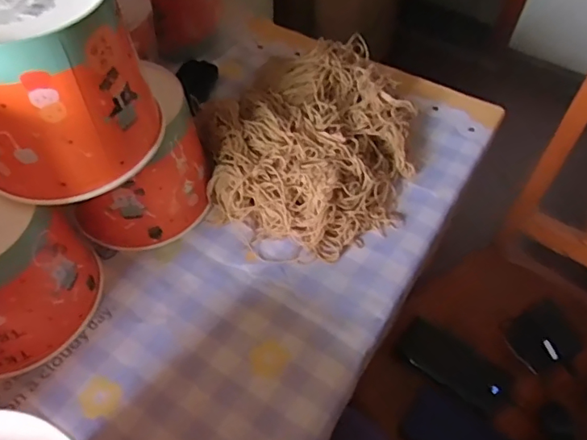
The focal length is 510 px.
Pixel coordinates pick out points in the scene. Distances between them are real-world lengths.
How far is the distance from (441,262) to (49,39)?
789 mm

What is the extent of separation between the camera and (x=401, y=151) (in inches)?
23.18

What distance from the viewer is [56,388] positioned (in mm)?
456

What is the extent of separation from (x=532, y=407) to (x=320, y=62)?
0.554 m

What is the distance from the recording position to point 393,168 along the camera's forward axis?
1.975 feet

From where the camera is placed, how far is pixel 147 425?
0.438 m

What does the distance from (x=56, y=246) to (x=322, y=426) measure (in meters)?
0.274

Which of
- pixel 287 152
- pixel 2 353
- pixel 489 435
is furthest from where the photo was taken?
pixel 489 435

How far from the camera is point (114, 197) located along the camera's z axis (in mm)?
492

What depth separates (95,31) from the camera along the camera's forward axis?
0.348 m

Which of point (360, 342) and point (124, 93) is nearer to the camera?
point (124, 93)

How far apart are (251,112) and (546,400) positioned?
56.7 cm

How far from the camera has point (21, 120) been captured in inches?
13.78

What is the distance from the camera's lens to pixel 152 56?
625 millimetres

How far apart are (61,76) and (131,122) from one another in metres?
0.074

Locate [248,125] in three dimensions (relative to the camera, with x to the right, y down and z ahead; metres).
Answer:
(-0.050, -0.106, 0.568)

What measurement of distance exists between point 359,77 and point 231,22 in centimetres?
23.5

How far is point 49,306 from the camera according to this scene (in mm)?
446

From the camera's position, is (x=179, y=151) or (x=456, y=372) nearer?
(x=179, y=151)

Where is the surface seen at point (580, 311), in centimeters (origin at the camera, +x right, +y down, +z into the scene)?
(48.5, 15.3, 89.4)

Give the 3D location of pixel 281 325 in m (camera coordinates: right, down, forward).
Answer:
(-0.012, 0.100, 0.498)

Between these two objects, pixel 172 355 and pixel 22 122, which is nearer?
pixel 22 122

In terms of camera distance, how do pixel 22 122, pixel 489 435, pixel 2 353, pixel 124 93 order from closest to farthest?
pixel 22 122 < pixel 124 93 < pixel 2 353 < pixel 489 435
